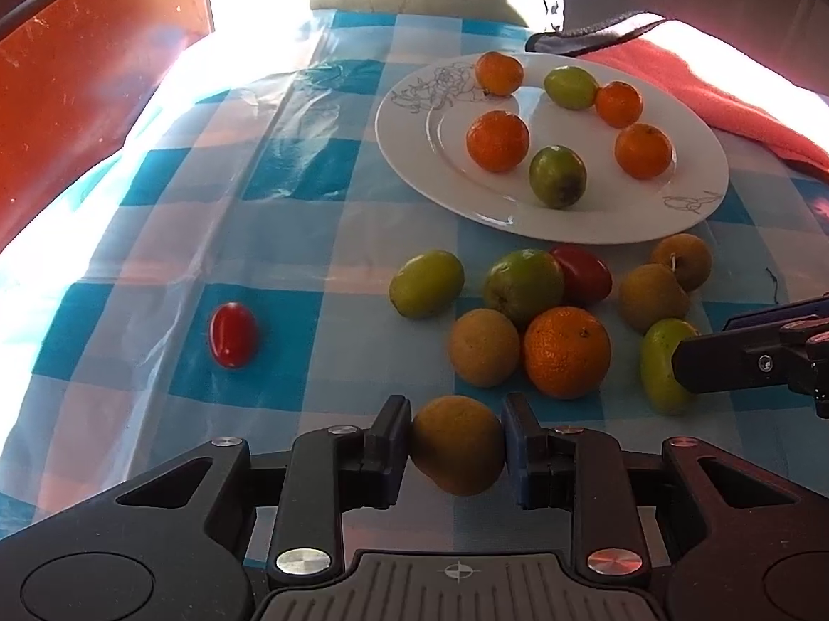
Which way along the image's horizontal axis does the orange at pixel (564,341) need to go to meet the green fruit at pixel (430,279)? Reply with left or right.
left
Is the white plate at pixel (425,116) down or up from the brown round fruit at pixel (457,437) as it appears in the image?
up
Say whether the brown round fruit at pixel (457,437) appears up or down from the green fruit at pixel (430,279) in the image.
down
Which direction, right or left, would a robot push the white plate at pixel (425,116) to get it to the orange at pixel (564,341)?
right
